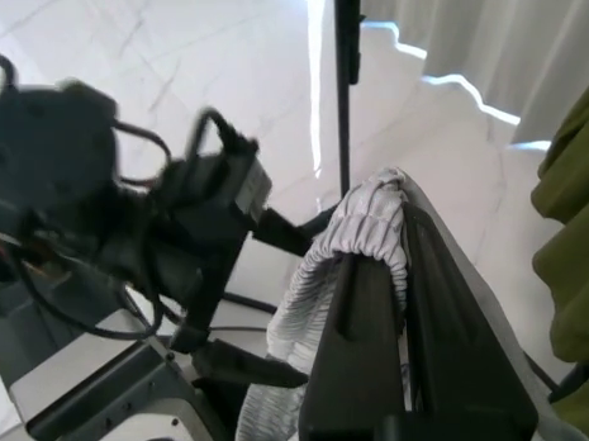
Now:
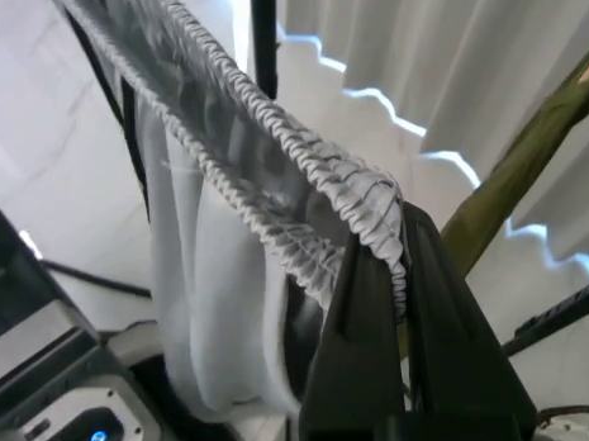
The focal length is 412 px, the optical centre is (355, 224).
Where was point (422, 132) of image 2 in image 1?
[515, 121]
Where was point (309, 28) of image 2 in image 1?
[386, 14]
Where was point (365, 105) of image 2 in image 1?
[447, 92]
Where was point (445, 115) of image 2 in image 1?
[543, 100]
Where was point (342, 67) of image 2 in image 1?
[422, 54]
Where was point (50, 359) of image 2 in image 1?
[113, 376]
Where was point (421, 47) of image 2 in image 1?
[516, 23]
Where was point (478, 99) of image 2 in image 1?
[586, 79]
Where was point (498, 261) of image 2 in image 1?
out of view
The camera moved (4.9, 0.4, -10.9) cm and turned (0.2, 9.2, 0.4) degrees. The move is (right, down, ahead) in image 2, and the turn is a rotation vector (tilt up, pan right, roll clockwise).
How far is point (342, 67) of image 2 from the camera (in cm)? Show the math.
In image 1: (422, 54)
Lens distortion: small
Without the rotation = (422, 54) rotated by (-0.2, -9.2, -0.4) degrees = (354, 58)
Parallax in x = 354 − 342 = 12 px
Pixels from centre = 354 − 355 = -1 px
Depth = (focal length × move right − pixels from centre × move ahead) ÷ parallax = (412 × 4.9 − (-1) × (-10.9)) ÷ 12 = (2018.8 − 10.9) ÷ 12 = 2007.9 ÷ 12 = 167.3 cm
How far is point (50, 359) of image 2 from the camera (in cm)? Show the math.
In image 1: (113, 376)
Lens distortion: too large to triangulate
Depth ≈ 51.6 cm
